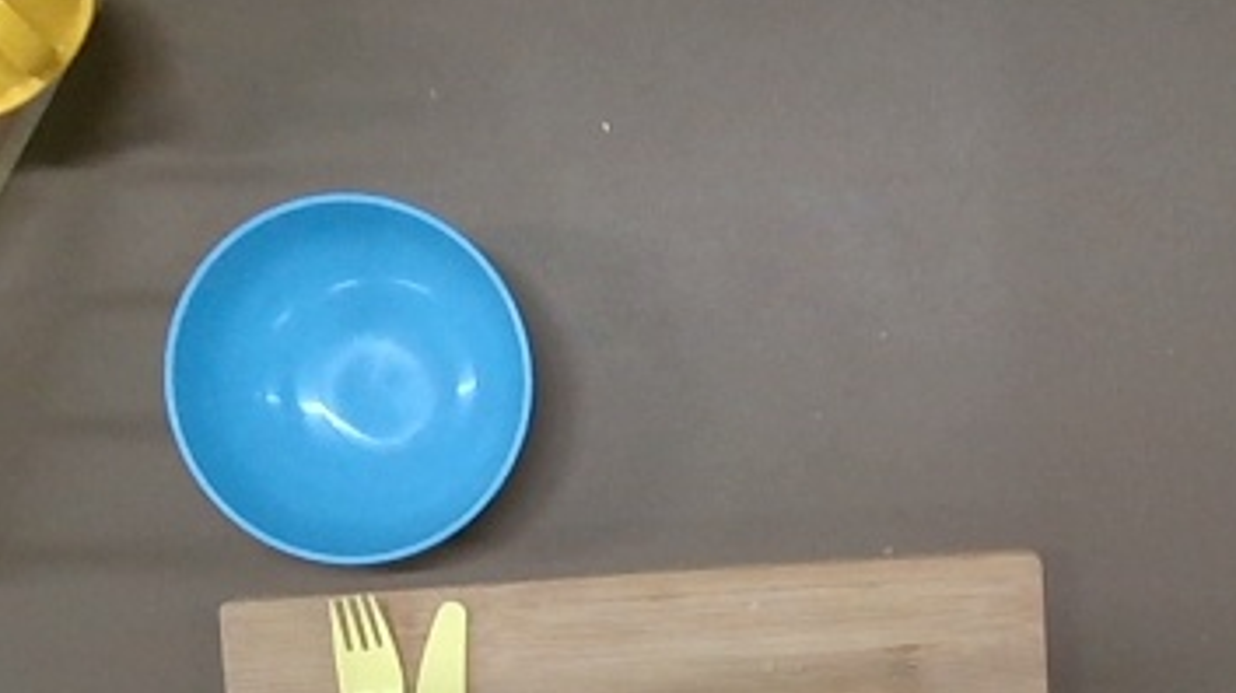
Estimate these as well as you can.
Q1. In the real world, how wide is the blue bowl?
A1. I'd estimate 0.133 m.

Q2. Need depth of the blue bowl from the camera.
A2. Close to 0.532 m.

